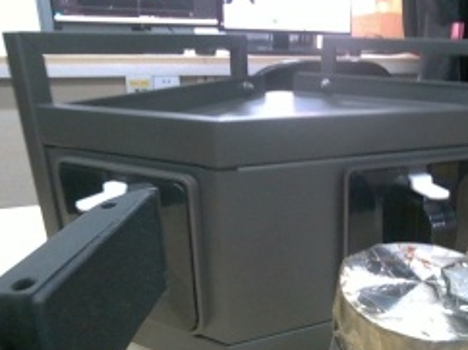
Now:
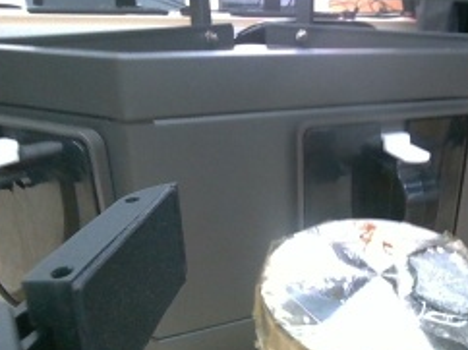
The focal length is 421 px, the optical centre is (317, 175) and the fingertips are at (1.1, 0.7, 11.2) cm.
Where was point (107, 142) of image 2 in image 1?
[200, 184]
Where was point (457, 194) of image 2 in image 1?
out of view
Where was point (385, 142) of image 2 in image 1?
[413, 182]
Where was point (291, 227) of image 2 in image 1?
[338, 250]
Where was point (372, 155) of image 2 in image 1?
[401, 192]
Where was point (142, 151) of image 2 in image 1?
[228, 191]
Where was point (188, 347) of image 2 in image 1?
out of view
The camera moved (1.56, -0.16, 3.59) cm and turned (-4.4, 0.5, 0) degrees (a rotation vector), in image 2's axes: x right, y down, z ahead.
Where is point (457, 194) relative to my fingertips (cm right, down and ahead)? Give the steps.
In image 1: out of view, so can't triangulate
Depth by eye ≈ 21.1 cm
Right of the camera = (x − centre x) × depth ÷ focal length = (457 − 317) × 21.1 ÷ 421 = 7.0 cm
Down from the camera = (y − centre y) × depth ÷ focal length = (194 − 175) × 21.1 ÷ 421 = 1.0 cm
Offset = (right, down, depth) − fingertips = (7.0, 1.0, 21.1) − (1.1, 0.7, 11.2) = (5.9, 0.3, 9.9) cm
Between the fingers? no
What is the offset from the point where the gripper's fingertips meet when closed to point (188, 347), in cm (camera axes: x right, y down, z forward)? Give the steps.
In image 1: out of view, so can't triangulate
Depth by eye ≈ 17.7 cm
Right of the camera = (x − centre x) × depth ÷ focal length = (188 − 317) × 17.7 ÷ 421 = -5.4 cm
Down from the camera = (y − centre y) × depth ÷ focal length = (347 − 175) × 17.7 ÷ 421 = 7.2 cm
Offset = (right, down, depth) − fingertips = (-5.4, 7.2, 17.7) − (1.1, 0.7, 11.2) = (-6.5, 6.5, 6.5) cm
Between the fingers? no
